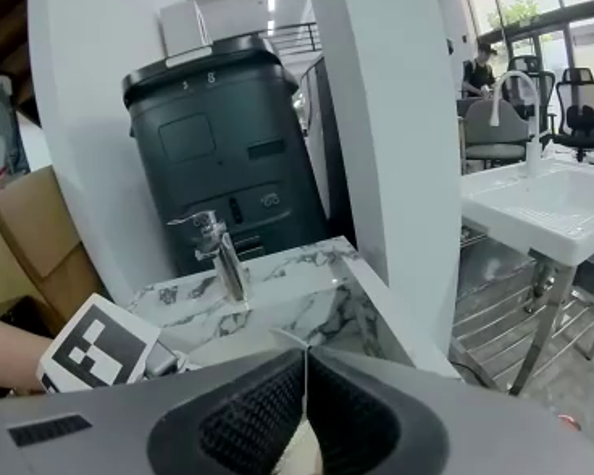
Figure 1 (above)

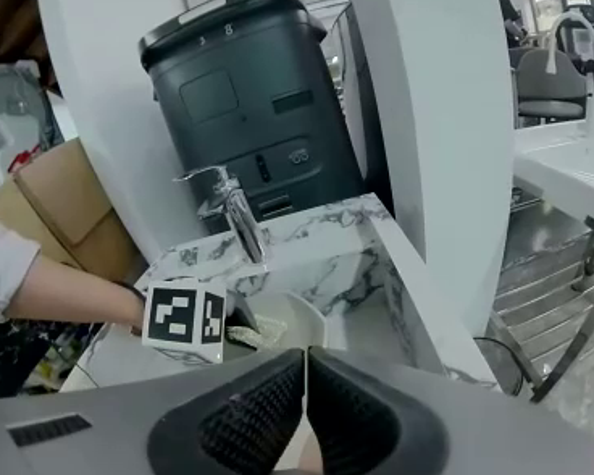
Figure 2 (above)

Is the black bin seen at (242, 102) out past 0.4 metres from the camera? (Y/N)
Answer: Y.
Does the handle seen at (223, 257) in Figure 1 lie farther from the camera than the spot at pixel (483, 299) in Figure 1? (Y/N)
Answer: N.
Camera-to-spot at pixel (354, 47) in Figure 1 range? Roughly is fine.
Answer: 0.38 metres.
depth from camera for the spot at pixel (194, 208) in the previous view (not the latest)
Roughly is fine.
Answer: 0.76 metres.
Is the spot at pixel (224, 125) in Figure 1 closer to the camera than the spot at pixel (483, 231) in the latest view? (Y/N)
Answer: N.
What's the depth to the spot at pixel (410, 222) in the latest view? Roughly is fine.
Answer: 0.55 metres.
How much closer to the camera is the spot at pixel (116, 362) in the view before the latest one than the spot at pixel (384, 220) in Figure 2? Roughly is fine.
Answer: 0.20 metres.
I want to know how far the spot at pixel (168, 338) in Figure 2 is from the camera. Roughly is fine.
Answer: 0.21 metres.
